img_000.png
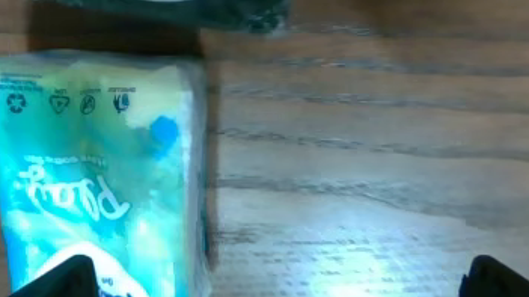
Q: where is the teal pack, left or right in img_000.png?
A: left
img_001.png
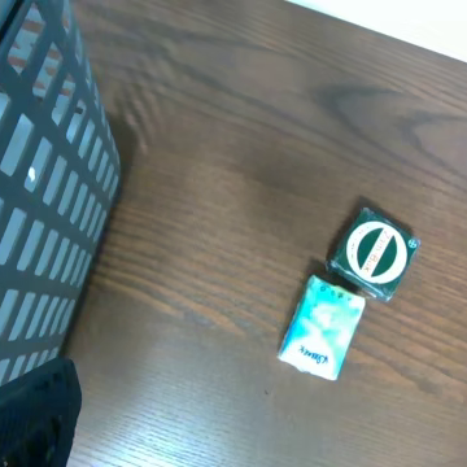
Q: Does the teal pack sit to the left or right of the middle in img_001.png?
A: right
